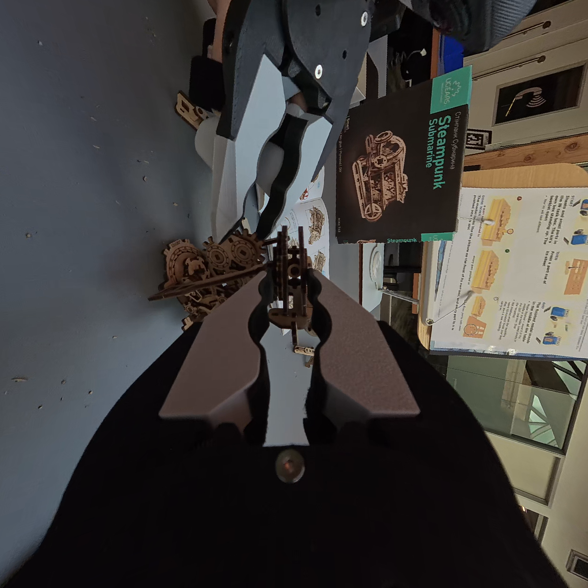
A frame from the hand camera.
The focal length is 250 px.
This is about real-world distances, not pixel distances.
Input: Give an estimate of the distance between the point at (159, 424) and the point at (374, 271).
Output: Roughly 57.6 cm
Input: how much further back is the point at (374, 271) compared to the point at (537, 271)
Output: Roughly 15.8 cm
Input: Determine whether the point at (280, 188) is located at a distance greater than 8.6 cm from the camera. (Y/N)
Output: Y
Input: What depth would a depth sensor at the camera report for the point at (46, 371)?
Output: Roughly 13.3 cm
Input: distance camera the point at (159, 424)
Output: Roughly 6.1 cm
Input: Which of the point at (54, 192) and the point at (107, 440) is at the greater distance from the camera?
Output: The point at (54, 192)
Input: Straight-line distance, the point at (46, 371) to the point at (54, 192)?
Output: Roughly 9.6 cm
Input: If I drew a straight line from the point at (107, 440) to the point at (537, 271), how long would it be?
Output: Roughly 59.6 cm
